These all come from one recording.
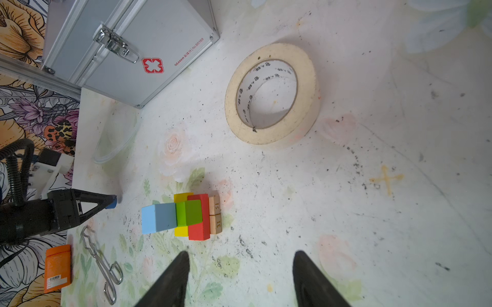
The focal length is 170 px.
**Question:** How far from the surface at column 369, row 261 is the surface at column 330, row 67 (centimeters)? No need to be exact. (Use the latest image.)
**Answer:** 20 centimeters

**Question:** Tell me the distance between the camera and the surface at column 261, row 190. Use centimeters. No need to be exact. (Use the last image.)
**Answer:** 23 centimeters

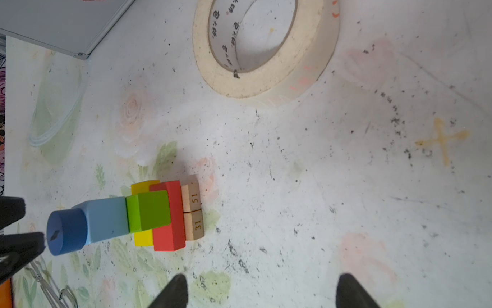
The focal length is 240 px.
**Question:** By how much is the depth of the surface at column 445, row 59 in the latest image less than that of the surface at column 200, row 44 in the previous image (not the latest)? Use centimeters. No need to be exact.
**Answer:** 17 centimeters

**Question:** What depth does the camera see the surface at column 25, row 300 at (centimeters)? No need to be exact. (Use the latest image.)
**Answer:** 52 centimeters

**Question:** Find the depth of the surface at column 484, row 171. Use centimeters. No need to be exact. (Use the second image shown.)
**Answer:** 13 centimeters

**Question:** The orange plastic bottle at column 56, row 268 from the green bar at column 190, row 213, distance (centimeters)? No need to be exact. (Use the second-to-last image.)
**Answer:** 57 centimeters

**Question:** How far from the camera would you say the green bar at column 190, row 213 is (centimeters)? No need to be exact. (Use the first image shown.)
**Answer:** 23 centimeters

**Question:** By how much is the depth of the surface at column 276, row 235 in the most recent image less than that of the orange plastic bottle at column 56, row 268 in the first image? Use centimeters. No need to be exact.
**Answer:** 29 centimeters

